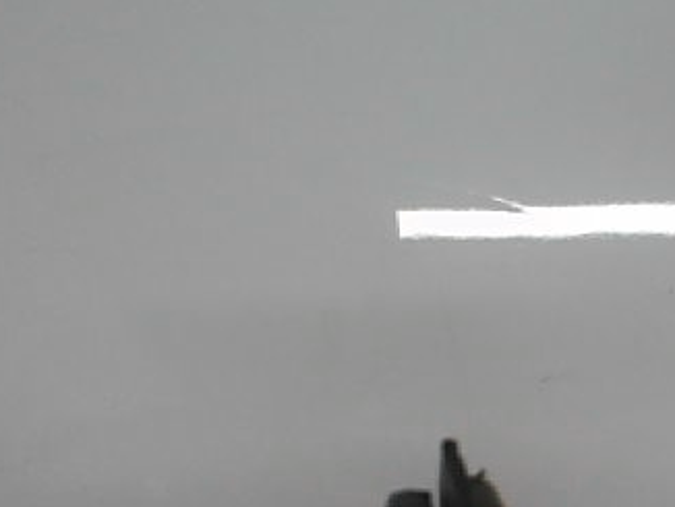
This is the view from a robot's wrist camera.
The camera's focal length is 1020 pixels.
1. How far does pixel x=553, y=441 lie from the point of view of this shot (centimetres)?
36.4
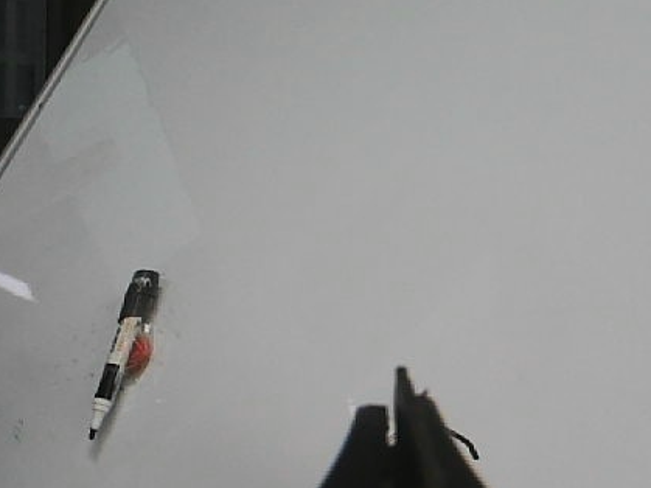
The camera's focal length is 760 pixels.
2. How far does pixel x=334, y=292 lie from the point of view of this shot (centimetres)?
56.5
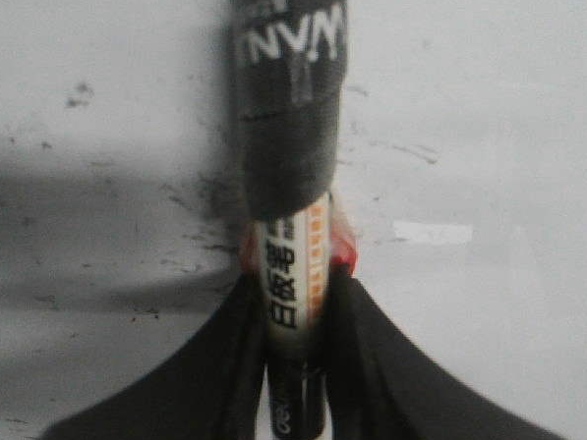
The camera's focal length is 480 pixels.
3. How far does pixel x=322, y=134 lie from the point of view of this shot (centimetres)?
8.9
